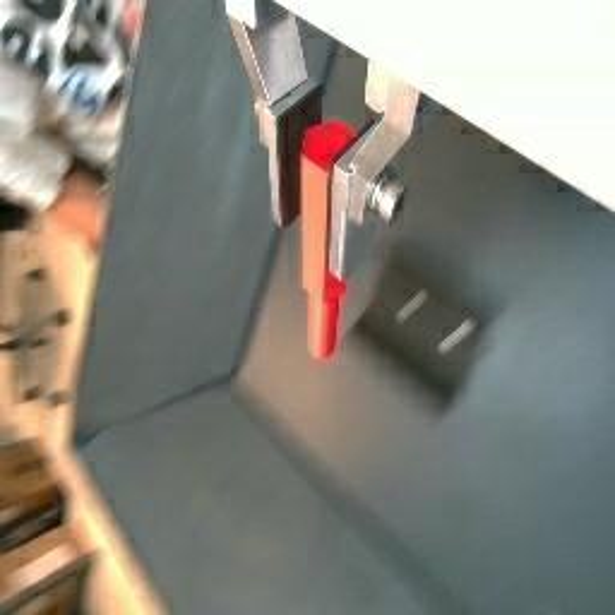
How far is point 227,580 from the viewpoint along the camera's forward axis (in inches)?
16.75

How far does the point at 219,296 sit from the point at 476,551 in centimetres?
37.3

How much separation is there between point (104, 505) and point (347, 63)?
0.511 meters

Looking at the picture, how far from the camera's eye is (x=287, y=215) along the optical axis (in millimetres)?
146

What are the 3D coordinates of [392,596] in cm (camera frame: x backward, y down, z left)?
(-40.2, 23.5, -10.0)

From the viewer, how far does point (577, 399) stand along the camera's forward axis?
1.083ft

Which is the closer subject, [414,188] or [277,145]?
[277,145]

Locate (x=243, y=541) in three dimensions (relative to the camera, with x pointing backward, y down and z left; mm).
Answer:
(-443, 209, 68)

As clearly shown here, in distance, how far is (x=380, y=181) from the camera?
0.106 metres

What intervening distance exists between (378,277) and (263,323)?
175mm

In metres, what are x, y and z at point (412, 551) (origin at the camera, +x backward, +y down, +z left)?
(-0.415, 0.205, -0.124)

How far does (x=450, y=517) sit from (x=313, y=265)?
1.103 feet

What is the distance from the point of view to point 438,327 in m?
0.387

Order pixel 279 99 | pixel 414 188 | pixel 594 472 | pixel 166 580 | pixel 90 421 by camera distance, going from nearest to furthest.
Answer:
pixel 279 99 → pixel 594 472 → pixel 414 188 → pixel 166 580 → pixel 90 421

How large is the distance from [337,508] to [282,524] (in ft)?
0.224

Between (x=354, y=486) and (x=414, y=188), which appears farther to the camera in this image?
(x=354, y=486)

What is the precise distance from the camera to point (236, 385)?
1.796ft

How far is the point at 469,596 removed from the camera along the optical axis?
1.259 feet

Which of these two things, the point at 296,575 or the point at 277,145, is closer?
the point at 277,145

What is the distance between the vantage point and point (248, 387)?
0.540 meters

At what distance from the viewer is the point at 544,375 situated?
343mm

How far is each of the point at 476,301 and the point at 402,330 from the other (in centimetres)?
7.7

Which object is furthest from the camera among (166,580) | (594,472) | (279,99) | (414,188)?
(166,580)
